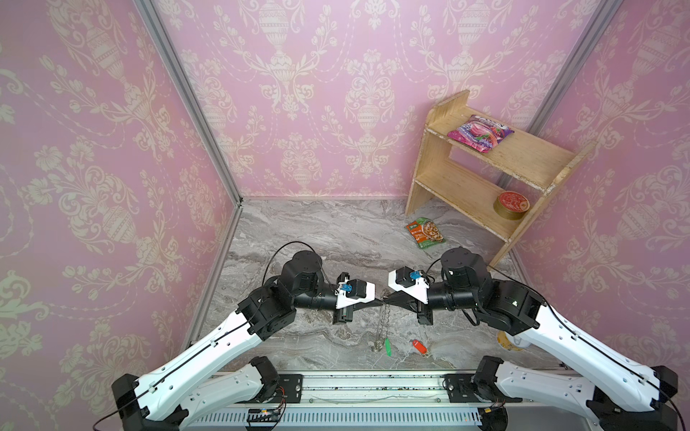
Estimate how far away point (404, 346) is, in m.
0.824
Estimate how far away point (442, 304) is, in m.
0.530
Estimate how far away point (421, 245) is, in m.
1.049
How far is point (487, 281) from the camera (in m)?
0.486
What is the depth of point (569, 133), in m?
0.846
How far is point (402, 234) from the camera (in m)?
1.101
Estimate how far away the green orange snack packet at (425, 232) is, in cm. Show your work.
Opposite edges: (416, 218), (434, 246)
Actual size ≈ 14.4 cm
Apparent size = √((434 - 416)² + (246 - 218)²) = 33 px
Focal length ≈ 270 px
Distance from the camera = focal length × actual size / apparent size = 270 × 14.4 / 33 = 117.8 cm
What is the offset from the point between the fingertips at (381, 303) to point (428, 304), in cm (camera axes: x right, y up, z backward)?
9.1, 1.2, 4.7
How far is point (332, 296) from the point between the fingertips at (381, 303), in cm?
11.9
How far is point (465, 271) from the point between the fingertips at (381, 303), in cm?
20.3
